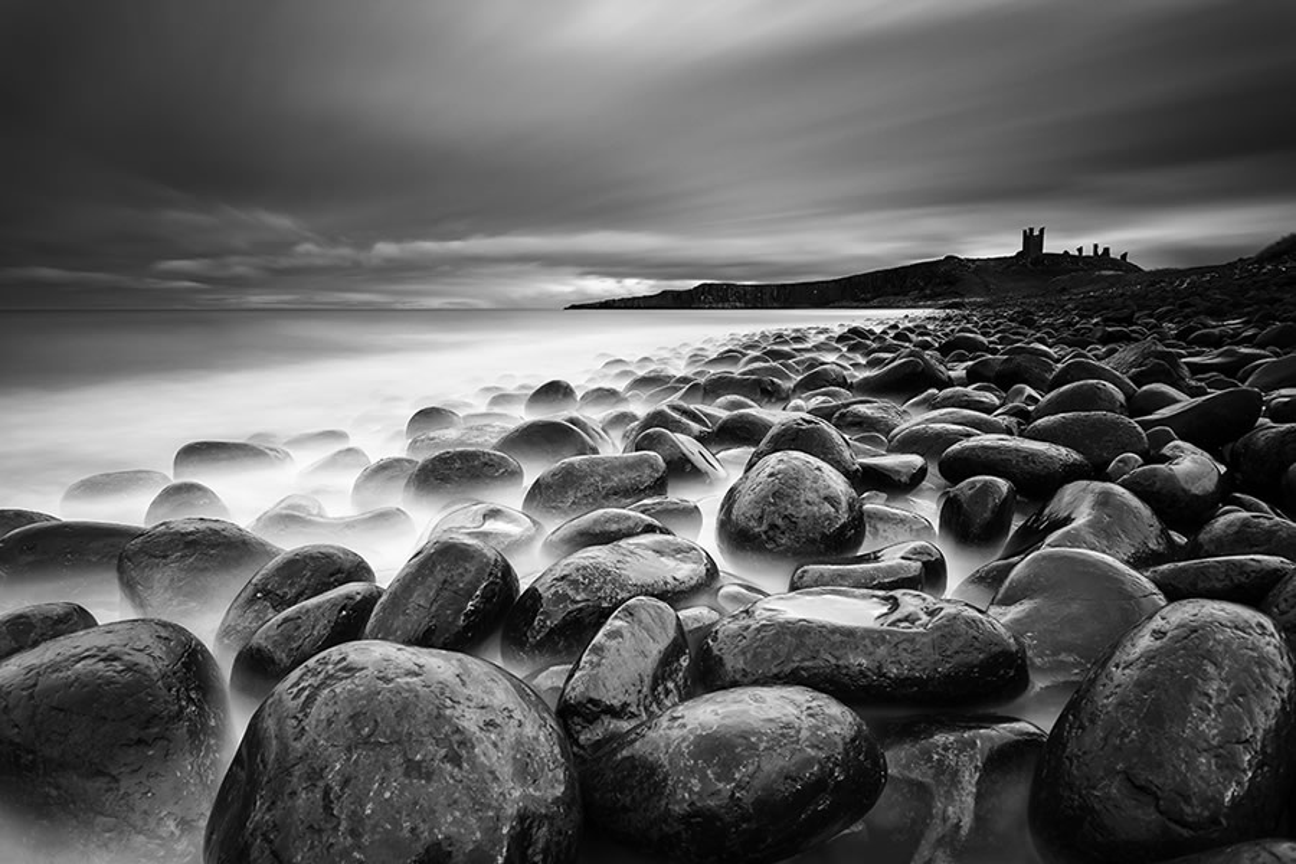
The smooth dark stone at (x=866, y=648) appears at a camera distance of 6 ft.
Point (x=1087, y=727) appears at a camera distance of 5 ft.
Measured from the camera, point (x=1106, y=599) is 7 ft away.
Looking at point (x=457, y=599) and point (x=1207, y=726), the camera sits closer to point (x=1207, y=726).
The distance from point (x=457, y=599) to point (x=1207, y=726) is 5 ft.
Measured in 3D, the distance from point (x=1106, y=599) to the smooth dark stone at (x=866, y=648) is 2 ft.
